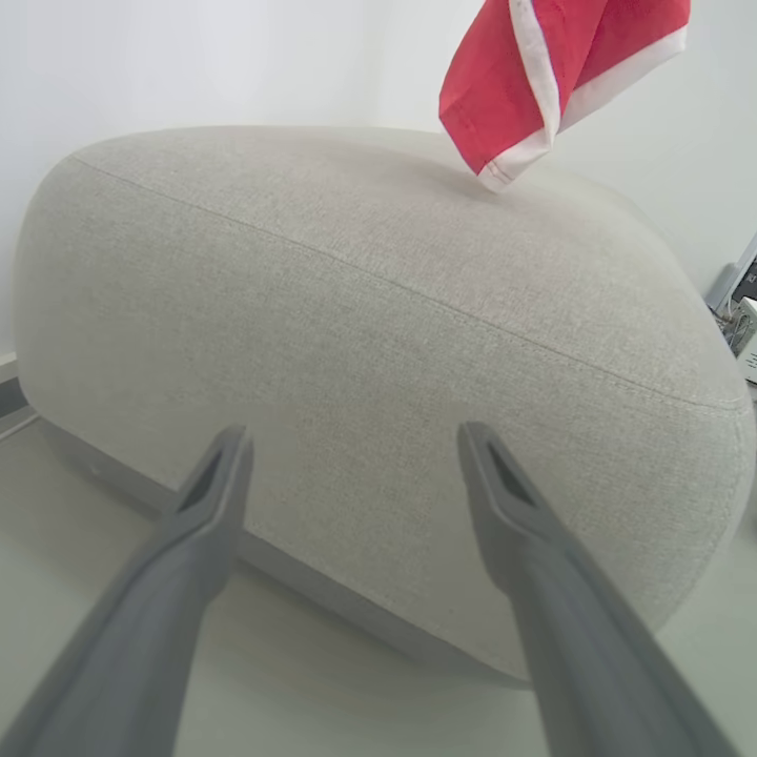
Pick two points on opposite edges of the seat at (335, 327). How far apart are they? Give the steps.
True size ≈ 51.5 cm
Opposite edges: (51, 172), (728, 543)
Apparent size = √((728 - 51)² + (543 - 172)²) = 772 px
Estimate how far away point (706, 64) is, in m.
1.139
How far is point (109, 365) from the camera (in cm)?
37.6
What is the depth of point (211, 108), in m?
0.691
